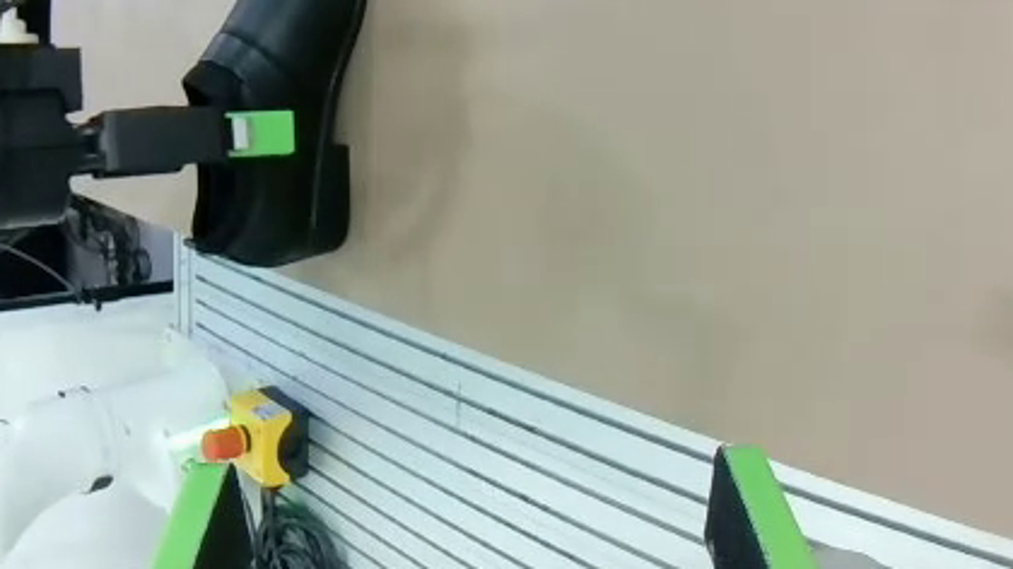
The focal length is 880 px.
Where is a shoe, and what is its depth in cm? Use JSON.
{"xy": [266, 213], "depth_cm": 51.3}
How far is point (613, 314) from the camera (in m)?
0.423
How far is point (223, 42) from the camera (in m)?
0.508
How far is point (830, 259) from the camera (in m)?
0.340
